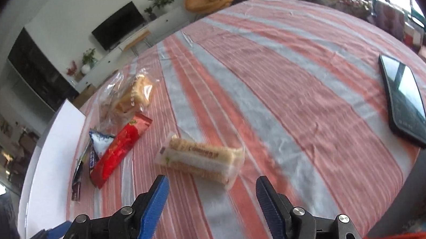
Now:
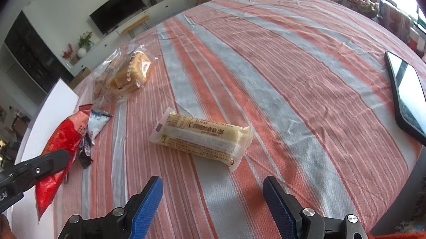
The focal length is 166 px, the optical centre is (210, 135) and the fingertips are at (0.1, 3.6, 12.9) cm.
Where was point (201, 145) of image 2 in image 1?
[199, 167]
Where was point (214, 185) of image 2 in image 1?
[212, 201]
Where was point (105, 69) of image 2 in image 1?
[110, 93]
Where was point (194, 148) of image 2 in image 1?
[194, 169]
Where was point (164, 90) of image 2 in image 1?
[166, 113]
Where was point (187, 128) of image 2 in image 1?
[187, 151]
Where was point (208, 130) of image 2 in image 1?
[205, 153]
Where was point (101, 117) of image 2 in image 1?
[109, 139]
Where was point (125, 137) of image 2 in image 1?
[132, 158]
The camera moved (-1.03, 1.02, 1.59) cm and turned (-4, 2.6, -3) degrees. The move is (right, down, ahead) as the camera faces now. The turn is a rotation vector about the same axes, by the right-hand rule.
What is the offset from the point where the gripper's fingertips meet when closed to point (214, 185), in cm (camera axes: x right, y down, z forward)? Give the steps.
Match in image 1: (212, 201)
Lens distortion: small
With the camera's turn undone = (212, 201) rotated by (4, -2.6, 3) degrees = (201, 188)
Disparity in x = 201 − 214 = -13 px
Pixels from centre = 201 − 210 = -9 px
Depth = (focal length × move right − pixels from centre × move ahead) / disparity = (166 × (-1.03) − (-9) × 1.59) / (-13) = (-170.98 − (-14.31)) / (-13) = -156.67 / (-13) = 12.1 cm
Right of the camera ≈ 0.3 cm
Down from the camera ≈ 3.8 cm
Offset = (right, down, depth) − fingertips = (0.3, 3.8, 12.1) − (0.1, 3.6, 12.9) = (0.2, 0.2, -0.8) cm
Between the fingers? yes
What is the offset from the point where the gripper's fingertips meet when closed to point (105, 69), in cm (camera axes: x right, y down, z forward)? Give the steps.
Match in image 1: (110, 93)
Lens distortion: too large to triangulate
Estimated depth ≈ 23.9 cm
Right of the camera ≈ -19.0 cm
Down from the camera ≈ -11.9 cm
Offset = (right, down, depth) − fingertips = (-19.0, -11.9, 23.9) − (0.1, 3.6, 12.9) = (-19.1, -15.5, 11.0) cm
Between the fingers? no
